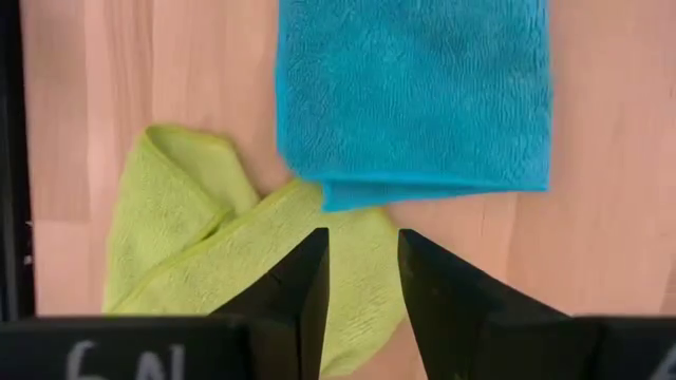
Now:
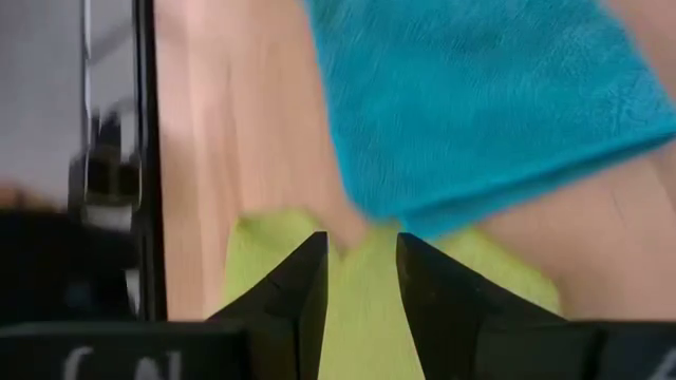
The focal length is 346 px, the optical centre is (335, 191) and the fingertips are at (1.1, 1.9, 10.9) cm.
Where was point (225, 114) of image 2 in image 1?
out of view
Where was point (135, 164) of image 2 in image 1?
out of view
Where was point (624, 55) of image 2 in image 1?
[542, 120]
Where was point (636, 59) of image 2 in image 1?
[547, 128]
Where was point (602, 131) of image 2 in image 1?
[502, 174]
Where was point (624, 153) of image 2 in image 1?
[506, 186]
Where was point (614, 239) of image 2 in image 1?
[471, 242]
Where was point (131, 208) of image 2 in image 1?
out of view
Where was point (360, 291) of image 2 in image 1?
[269, 236]
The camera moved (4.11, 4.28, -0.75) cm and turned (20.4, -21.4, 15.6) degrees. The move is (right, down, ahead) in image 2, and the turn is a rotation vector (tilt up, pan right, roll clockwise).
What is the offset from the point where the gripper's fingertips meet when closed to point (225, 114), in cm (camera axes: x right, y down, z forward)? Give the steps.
In image 1: out of view, so can't triangulate
Estimated depth ≈ 28.1 cm
Right of the camera = (x - centre x) * depth / focal length = (225 - 335) * 28.1 / 346 = -8.9 cm
Down from the camera = (y - centre y) * depth / focal length = (114 - 191) * 28.1 / 346 = -6.3 cm
Offset = (right, down, depth) - fingertips = (-8.9, -6.3, 28.1) - (1.1, 1.9, 10.9) = (-10.0, -8.2, 17.2) cm
Between the fingers? no
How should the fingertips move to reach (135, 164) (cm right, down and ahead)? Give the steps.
In image 1: out of view, so can't triangulate
Estimated depth ≈ 29.8 cm
Right of the camera ≈ -17.4 cm
Down from the camera ≈ -2.4 cm
Offset = (right, down, depth) - fingertips = (-17.4, -2.4, 29.8) - (1.1, 1.9, 10.9) = (-18.5, -4.3, 18.9) cm
Between the fingers? no
